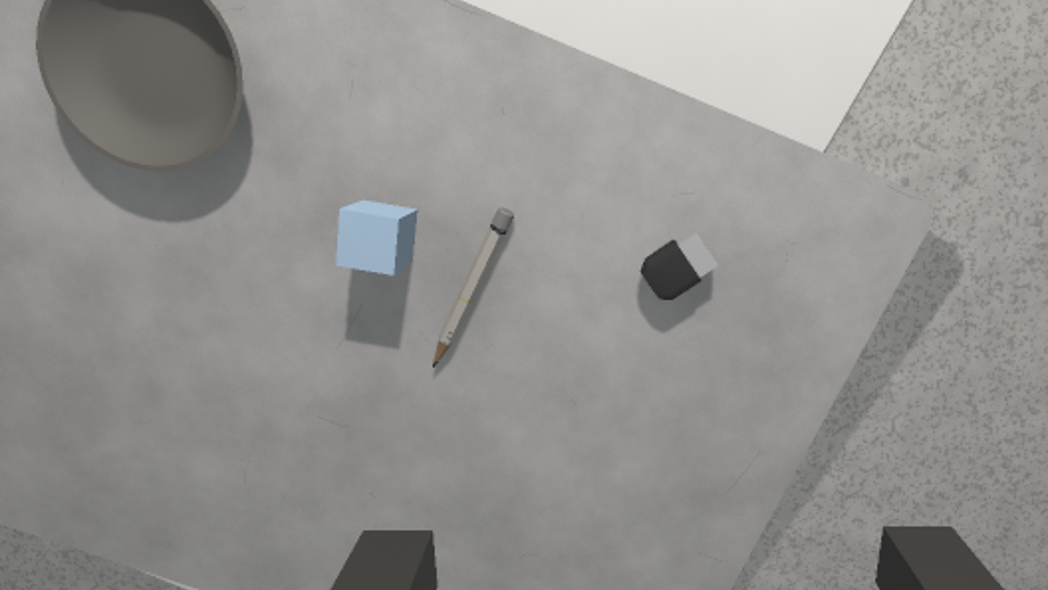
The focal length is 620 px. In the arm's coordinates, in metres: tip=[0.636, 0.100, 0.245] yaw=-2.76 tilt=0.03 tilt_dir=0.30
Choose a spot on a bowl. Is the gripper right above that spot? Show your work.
Bowl: at (139, 62)
Going straight down, the gripper lands at: (633, 242)
Error right in the image ~ -0.266 m
Error up in the image ~ 0.099 m
Image right, in the arm's axes = (cos(yaw), sin(yaw)) = (cos(-2.76), sin(-2.76)) = (-0.928, -0.372)
Image up, in the arm's axes = (-sin(yaw), cos(yaw)) = (0.372, -0.928)
Move = error right * image right + error up * image up = -0.266 * (-0.928, -0.372) + 0.099 * (0.372, -0.928) = (0.284, 0.007) m
Target = tip + move = (0.636, 0.100) + (0.284, 0.007) = (0.920, 0.107) m
Length of the move = sqrt(0.284**2 + 0.007**2) = 0.284 m
Lined up (within 0.02 m)? 0.284 >= 0.02, so no
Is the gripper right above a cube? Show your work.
Cube: at (376, 237)
Going straight down, the gripper lands at: (633, 242)
Error right in the image ~ -0.136 m
Error up in the image ~ 0.009 m
Image right, in the arm's axes = (cos(yaw), sin(yaw)) = (cos(-2.76), sin(-2.76)) = (-0.928, -0.372)
Image up, in the arm's axes = (-sin(yaw), cos(yaw)) = (0.372, -0.928)
Move = error right * image right + error up * image up = -0.136 * (-0.928, -0.372) + 0.009 * (0.372, -0.928) = (0.130, 0.042) m
Target = tip + move = (0.636, 0.100) + (0.130, 0.042) = (0.766, 0.142) m
Length of the move = sqrt(0.130**2 + 0.042**2) = 0.137 m
Lined up (within 0.02 m)? 0.137 >= 0.02, so no
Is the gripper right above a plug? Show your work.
Plug: at (677, 267)
Going straight down, the gripper lands at: (633, 242)
Error right in the image ~ 0.025 m
Error up in the image ~ -0.010 m
Image right, in the arm's axes = (cos(yaw), sin(yaw)) = (cos(-2.76), sin(-2.76)) = (-0.928, -0.372)
Image up, in the arm's axes = (-sin(yaw), cos(yaw)) = (0.372, -0.928)
Move = error right * image right + error up * image up = 0.025 * (-0.928, -0.372) + (-0.010) * (0.372, -0.928) = (-0.027, 0.000) m
Target = tip + move = (0.636, 0.100) + (-0.027, 0.000) = (0.609, 0.100) m
Length of the move = sqrt((-0.027)**2 + 0.000**2) = 0.027 m
Lined up (within 0.02 m)? 0.027 >= 0.02, so no
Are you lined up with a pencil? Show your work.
Pencil: at (473, 281)
Going straight down, the gripper lands at: (633, 242)
Error right in the image ~ -0.092 m
Error up in the image ~ -0.020 m
Image right, in the arm's axes = (cos(yaw), sin(yaw)) = (cos(-2.76), sin(-2.76)) = (-0.928, -0.372)
Image up, in the arm's axes = (-sin(yaw), cos(yaw)) = (0.372, -0.928)
Move = error right * image right + error up * image up = -0.092 * (-0.928, -0.372) + (-0.020) * (0.372, -0.928) = (0.078, 0.053) m
Target = tip + move = (0.636, 0.100) + (0.078, 0.053) = (0.714, 0.153) m
Length of the move = sqrt(0.078**2 + 0.053**2) = 0.094 m
Lined up (within 0.02 m)? 0.094 >= 0.02, so no
